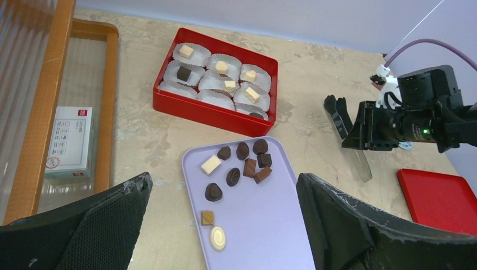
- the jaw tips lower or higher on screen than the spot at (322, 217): Higher.
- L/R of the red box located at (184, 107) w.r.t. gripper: Left.
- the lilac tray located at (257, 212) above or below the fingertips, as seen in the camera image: Below.
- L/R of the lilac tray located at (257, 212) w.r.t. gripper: Right.
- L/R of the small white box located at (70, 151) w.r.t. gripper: Left.
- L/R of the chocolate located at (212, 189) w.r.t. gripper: Left.
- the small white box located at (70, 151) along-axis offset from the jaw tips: 14 cm.
